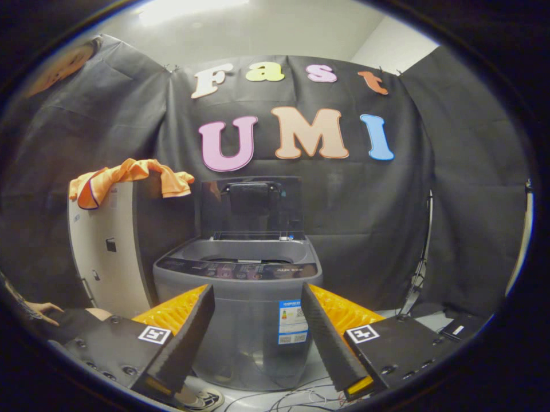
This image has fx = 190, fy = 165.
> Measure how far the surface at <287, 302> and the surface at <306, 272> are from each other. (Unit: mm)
Somewhere around 79mm.
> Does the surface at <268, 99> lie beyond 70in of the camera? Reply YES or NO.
NO
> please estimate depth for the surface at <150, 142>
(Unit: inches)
About 30.3in from the camera.
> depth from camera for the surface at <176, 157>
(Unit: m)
Depth: 0.821m.
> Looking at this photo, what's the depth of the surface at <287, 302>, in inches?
It's about 12.2in away.
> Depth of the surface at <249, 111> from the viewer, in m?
0.783m.
